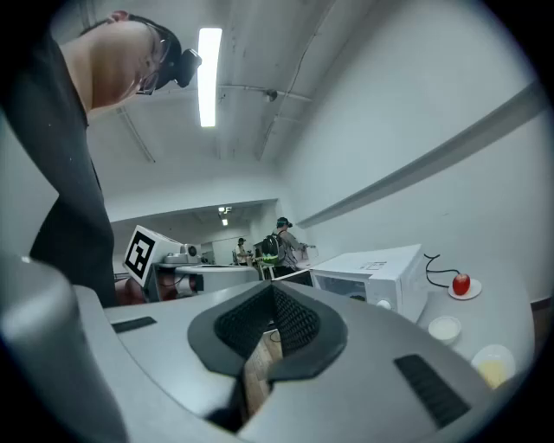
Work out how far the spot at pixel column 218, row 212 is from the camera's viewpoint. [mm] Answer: 4822 millimeters.
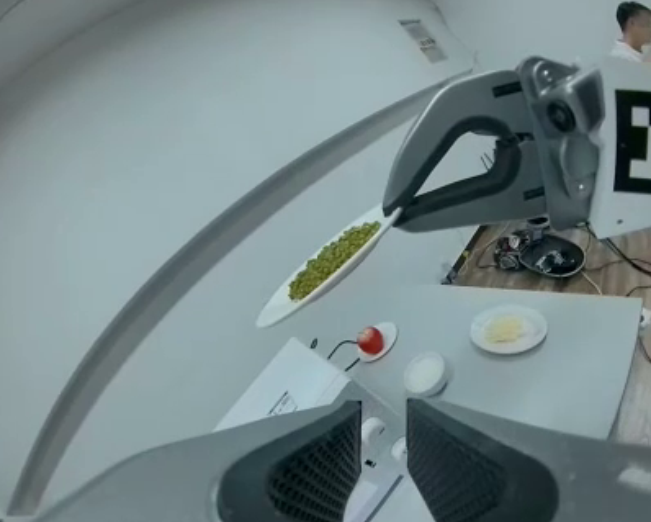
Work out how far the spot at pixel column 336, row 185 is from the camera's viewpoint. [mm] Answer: 1599 millimeters.
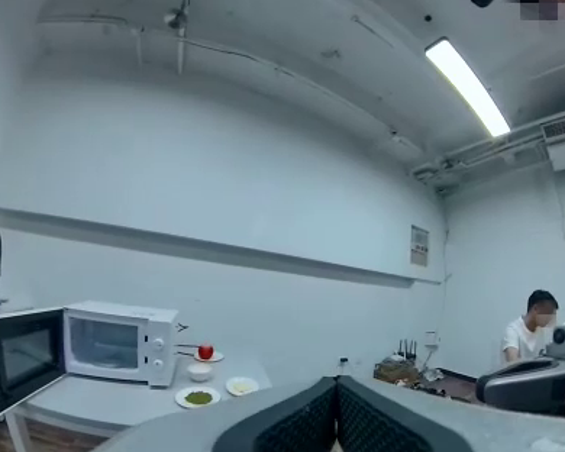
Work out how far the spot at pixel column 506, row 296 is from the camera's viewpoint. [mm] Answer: 1728 millimeters.
